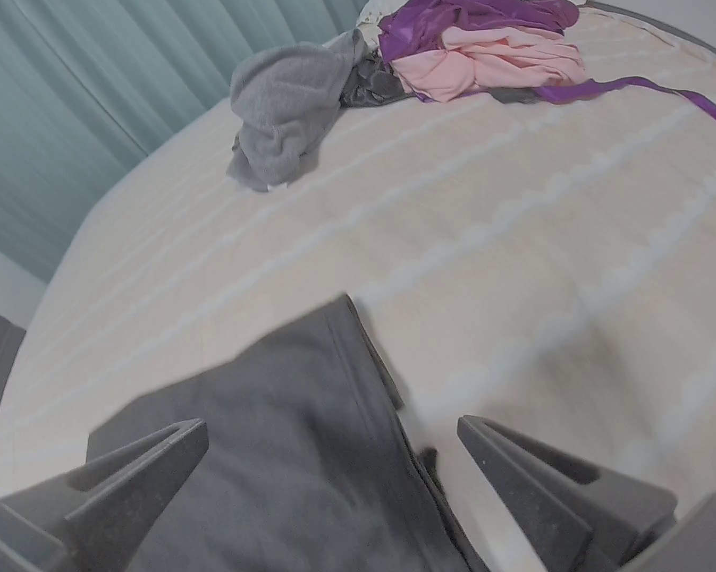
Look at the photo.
- further back: the surface at column 348, row 466 or the surface at column 132, row 124: surface at column 132, row 124
- the surface at column 545, row 423 camera range (meters): 0.110
- larger camera distance the surface at column 299, row 417 or the surface at column 398, row 152: surface at column 398, row 152
- measured depth of the surface at column 280, row 295 (meters): 0.208
- camera-to-surface at column 111, row 159 distance (meters): 1.097
- range the surface at column 398, row 152 to the surface at column 299, row 417 (meters): 0.246
- point-to-point distance the surface at column 280, row 295–the surface at column 545, row 423 (meters): 0.187
